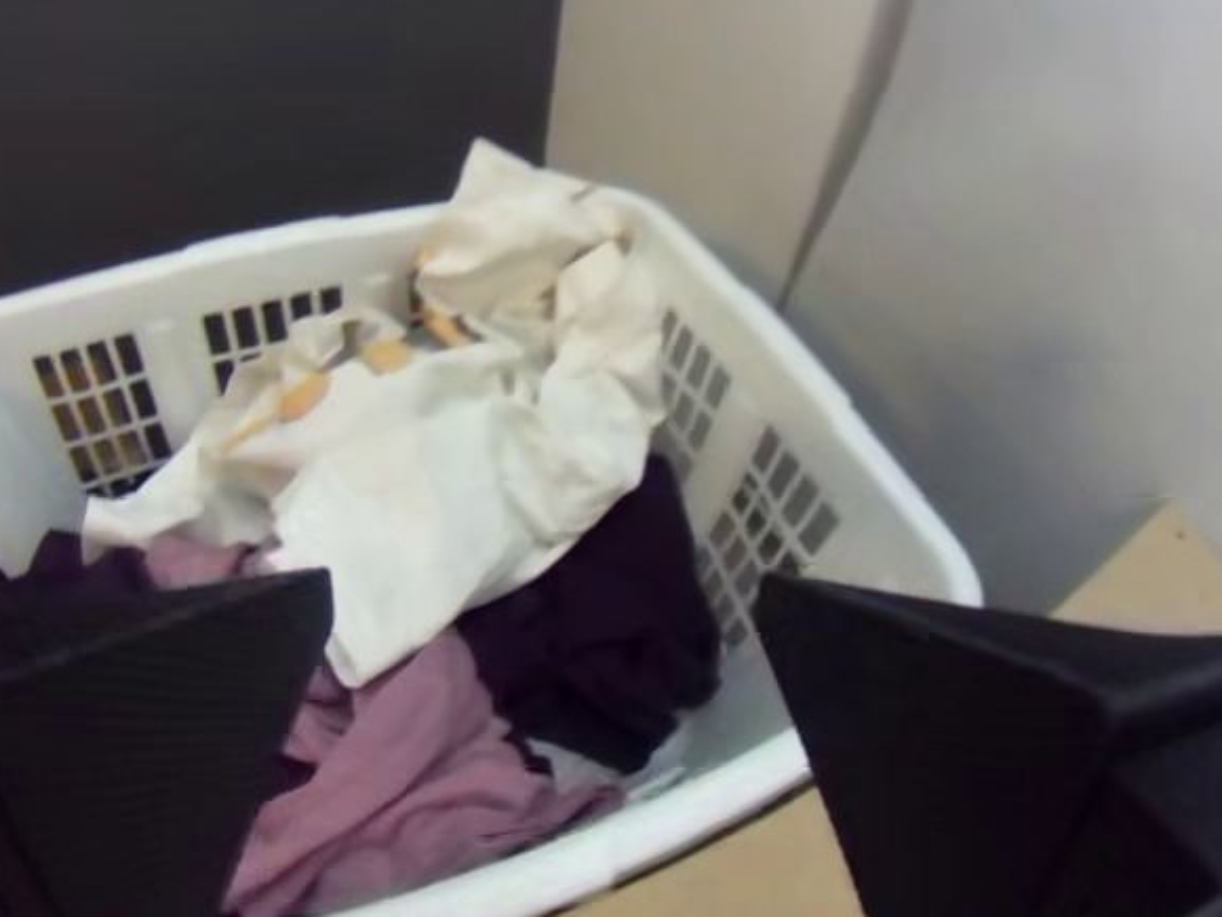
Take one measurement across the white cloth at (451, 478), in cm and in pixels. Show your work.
Actual size ~ 20.7 cm
Edges: (305, 319), (538, 572)
Apparent size = sqrt((538 - 305)**2 + (572 - 319)**2) = 344 px
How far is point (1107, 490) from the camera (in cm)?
40.9
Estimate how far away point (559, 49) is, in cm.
99.8
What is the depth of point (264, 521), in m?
0.400
